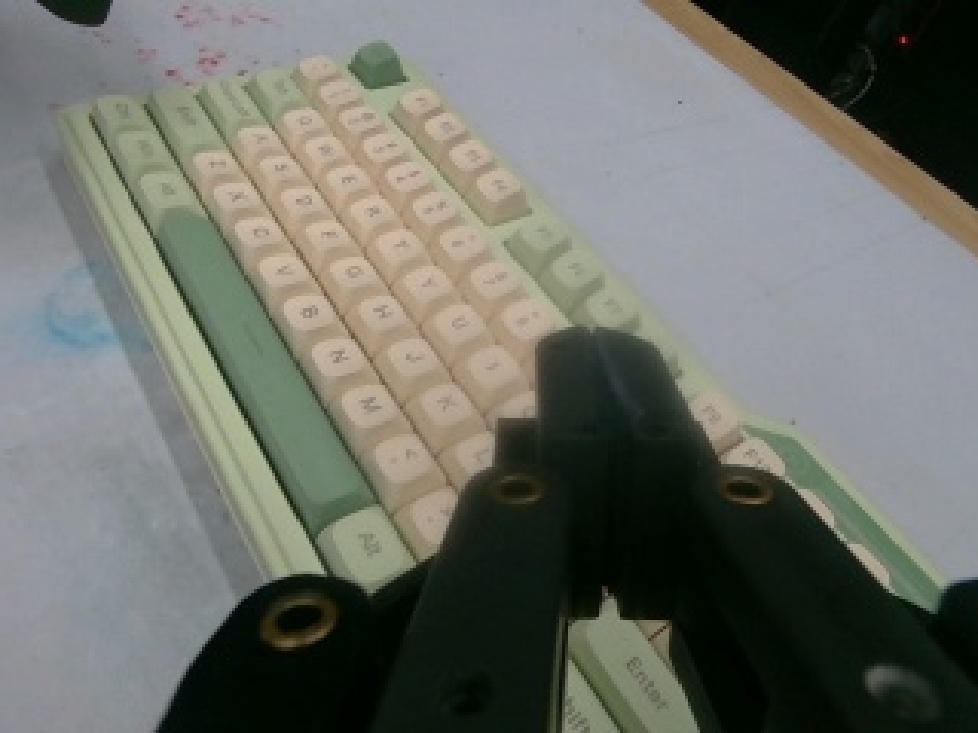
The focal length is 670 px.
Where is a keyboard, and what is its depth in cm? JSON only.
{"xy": [356, 267], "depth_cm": 21.2}
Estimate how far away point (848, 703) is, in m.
0.05
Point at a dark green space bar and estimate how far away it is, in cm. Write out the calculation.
Location: (319, 477)
Opposite edges: (231, 381), (284, 351)
Apparent span = sqrt((284 - 231)**2 + (381 - 351)**2) = 61 px
Real span ~ 1.6 cm
Depth = focal length * real span / apparent span = 670 * 1.6 / 61 = 17.6 cm
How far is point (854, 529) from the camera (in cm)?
18.6
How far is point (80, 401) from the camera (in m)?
0.19
